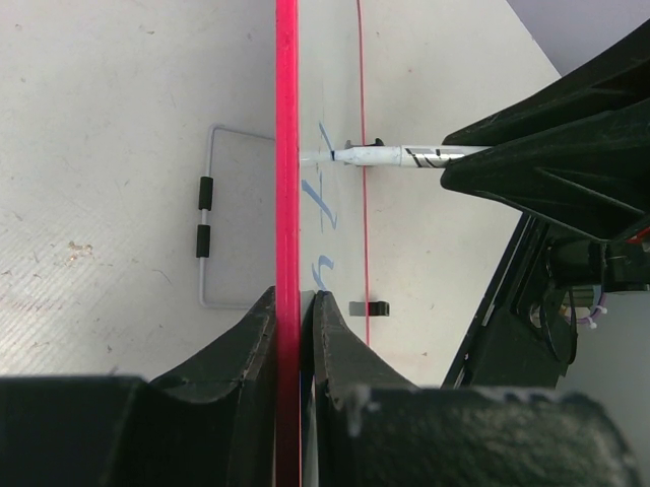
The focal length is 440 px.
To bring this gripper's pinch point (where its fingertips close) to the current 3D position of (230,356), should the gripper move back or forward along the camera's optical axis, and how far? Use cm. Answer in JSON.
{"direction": "back", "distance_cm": 6.2}

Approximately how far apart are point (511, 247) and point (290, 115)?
0.482 metres

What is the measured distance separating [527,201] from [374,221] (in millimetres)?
246

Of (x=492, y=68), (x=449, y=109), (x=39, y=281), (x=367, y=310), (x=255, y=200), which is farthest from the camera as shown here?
(x=492, y=68)

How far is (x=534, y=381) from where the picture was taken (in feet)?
1.723

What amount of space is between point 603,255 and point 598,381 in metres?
0.218

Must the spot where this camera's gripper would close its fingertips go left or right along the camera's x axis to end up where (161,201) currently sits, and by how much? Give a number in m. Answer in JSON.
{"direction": "left", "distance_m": 0.119}

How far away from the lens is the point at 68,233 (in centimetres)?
30.7

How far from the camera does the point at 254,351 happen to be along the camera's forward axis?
91 mm

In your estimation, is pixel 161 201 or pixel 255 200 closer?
pixel 161 201

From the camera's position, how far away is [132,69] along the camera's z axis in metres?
0.342

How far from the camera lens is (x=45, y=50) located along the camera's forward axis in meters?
0.313

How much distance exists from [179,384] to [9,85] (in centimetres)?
33.0

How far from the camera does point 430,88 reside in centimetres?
50.3

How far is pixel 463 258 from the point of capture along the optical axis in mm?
497

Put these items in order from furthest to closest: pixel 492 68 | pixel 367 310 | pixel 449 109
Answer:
1. pixel 492 68
2. pixel 449 109
3. pixel 367 310

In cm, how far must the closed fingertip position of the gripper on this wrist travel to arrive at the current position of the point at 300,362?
4.0

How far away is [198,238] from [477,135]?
23.4cm

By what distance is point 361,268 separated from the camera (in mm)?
419

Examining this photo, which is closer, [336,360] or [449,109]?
[336,360]

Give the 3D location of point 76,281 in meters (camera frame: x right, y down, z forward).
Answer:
(-0.176, 0.027, 0.306)

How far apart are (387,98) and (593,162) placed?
32.3 centimetres

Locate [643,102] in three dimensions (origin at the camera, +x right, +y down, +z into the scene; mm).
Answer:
(111, -49, 155)

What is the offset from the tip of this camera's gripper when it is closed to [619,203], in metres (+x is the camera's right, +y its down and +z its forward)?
(0.128, -0.035, 0.031)

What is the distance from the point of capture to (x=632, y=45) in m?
0.166

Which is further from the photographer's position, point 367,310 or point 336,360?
point 367,310

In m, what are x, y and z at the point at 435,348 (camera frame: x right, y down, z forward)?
(0.115, 0.110, 0.461)
